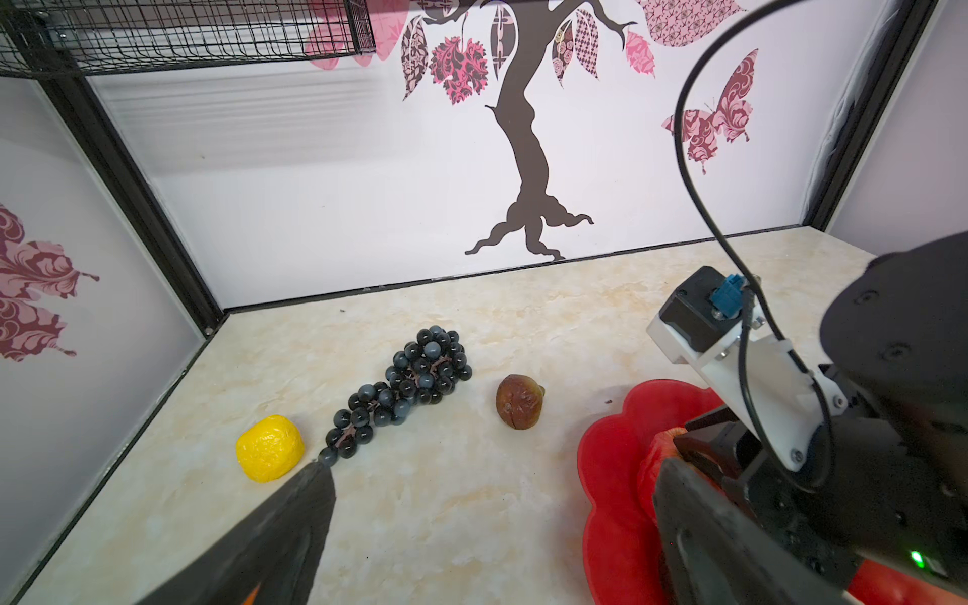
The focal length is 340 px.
[request] distance from fingertips to the small lemon in cm? Just the number.
[reply] 30.8
